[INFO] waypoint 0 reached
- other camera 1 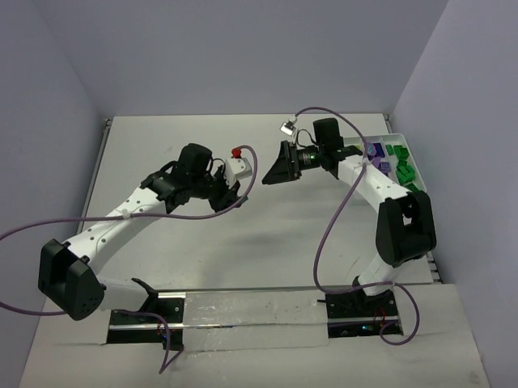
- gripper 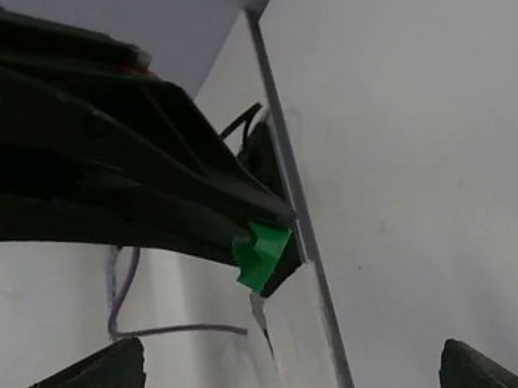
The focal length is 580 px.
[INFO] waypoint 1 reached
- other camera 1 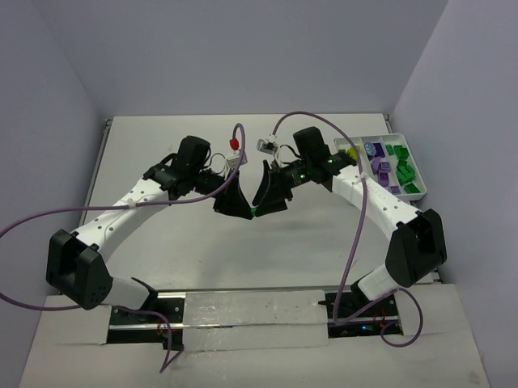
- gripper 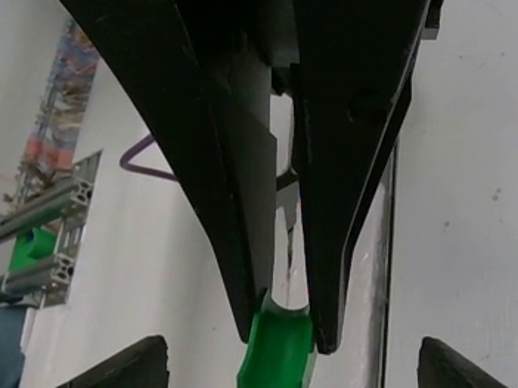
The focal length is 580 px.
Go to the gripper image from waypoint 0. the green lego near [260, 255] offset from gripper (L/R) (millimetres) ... 13 left
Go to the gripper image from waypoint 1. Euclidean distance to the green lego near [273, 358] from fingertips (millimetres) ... 7
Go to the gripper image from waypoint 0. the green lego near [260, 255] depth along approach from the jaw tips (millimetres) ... 59
